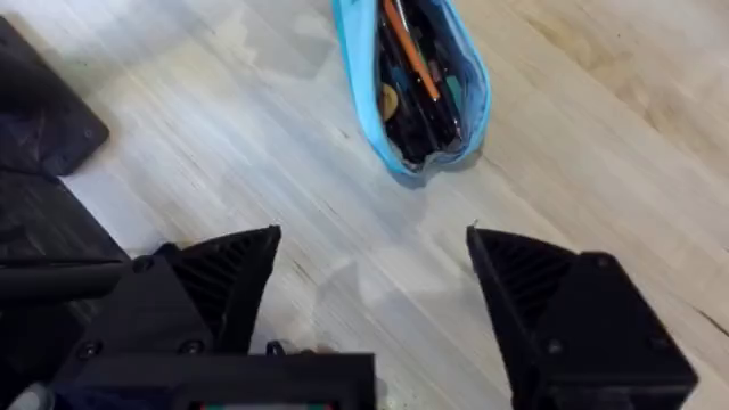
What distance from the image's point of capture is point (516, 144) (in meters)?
0.410

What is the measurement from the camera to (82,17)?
1.489ft

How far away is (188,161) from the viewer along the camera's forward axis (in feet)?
1.399

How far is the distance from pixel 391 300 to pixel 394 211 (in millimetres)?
85

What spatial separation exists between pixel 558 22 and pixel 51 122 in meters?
0.529

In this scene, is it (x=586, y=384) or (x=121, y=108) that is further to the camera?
(x=121, y=108)

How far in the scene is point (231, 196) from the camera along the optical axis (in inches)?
16.51

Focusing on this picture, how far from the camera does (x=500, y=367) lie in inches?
15.14

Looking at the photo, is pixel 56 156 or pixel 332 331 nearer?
pixel 332 331

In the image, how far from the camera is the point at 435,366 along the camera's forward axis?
1.273 ft

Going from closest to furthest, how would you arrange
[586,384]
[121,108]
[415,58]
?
[586,384], [415,58], [121,108]

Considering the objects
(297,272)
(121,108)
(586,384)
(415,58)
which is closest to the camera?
(586,384)

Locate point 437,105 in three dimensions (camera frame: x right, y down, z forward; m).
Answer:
(0.061, -0.084, 0.374)

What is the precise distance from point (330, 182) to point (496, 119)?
0.577ft

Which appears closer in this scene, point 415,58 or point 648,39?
point 415,58

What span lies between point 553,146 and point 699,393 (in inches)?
10.06

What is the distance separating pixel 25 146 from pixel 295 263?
1.004 ft

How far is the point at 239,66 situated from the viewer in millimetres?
436

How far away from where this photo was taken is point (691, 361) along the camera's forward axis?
0.375 m

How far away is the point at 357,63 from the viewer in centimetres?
35.6

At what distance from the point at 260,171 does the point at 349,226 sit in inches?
4.18

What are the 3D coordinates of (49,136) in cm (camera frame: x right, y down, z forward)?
(-32.9, -6.5, 42.7)

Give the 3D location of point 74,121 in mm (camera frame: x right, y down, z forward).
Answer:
(-304, -80, 429)
